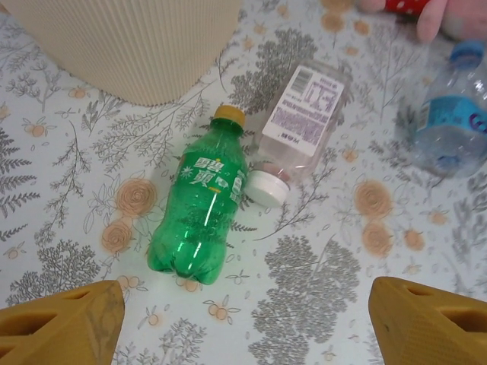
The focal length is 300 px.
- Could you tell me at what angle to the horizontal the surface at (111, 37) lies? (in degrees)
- ~86 deg
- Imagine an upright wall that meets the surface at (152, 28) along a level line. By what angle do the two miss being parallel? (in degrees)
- ~5 deg
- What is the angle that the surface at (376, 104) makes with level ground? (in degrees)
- ~0 deg
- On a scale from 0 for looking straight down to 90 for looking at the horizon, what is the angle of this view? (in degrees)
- ~20 deg
